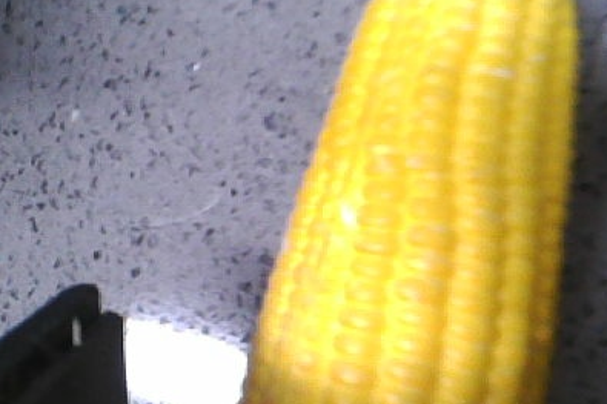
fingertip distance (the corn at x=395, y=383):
0.8 centimetres
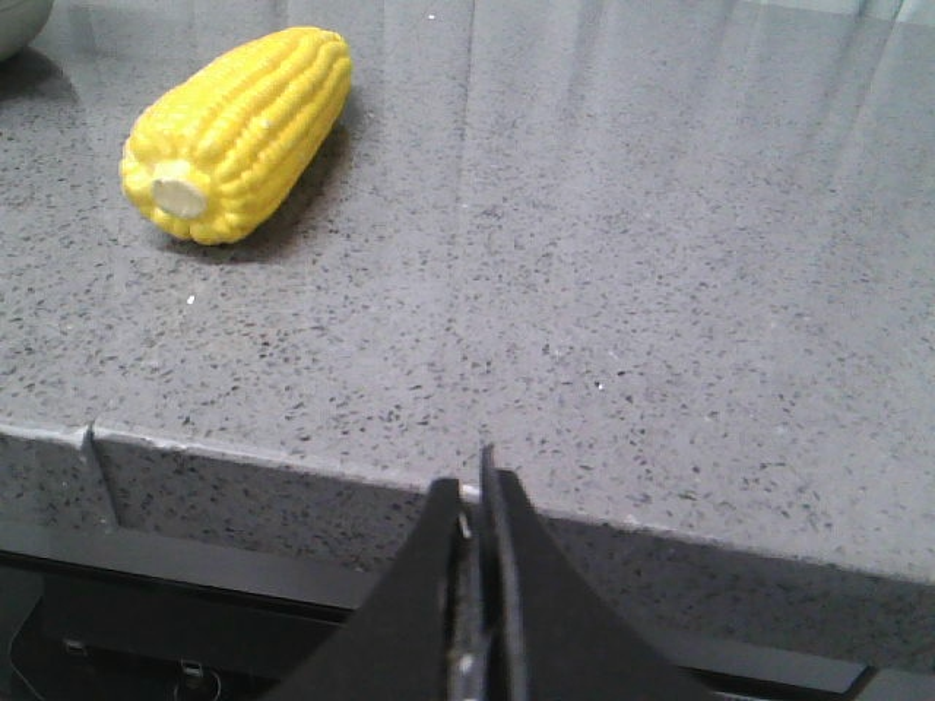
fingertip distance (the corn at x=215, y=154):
16.3 centimetres
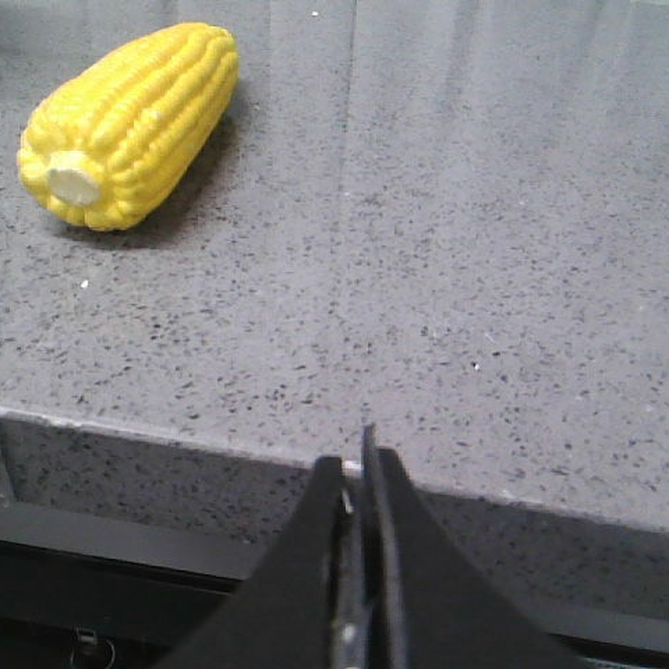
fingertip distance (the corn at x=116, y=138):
16.4 centimetres
